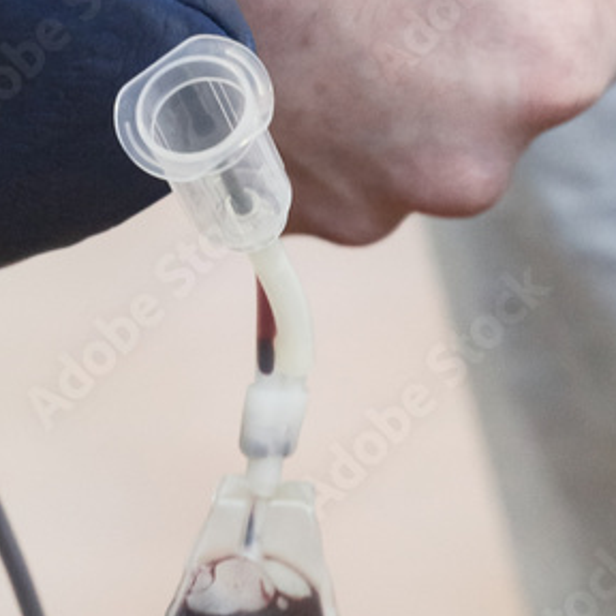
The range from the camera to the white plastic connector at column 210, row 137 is 39.4cm.
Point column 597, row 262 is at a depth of 59.7cm.
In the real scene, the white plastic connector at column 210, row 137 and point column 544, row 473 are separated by 28.8cm, point to point.
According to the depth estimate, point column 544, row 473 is 65.4cm from the camera.
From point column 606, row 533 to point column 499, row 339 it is 5.3cm.
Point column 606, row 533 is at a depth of 63.7cm.
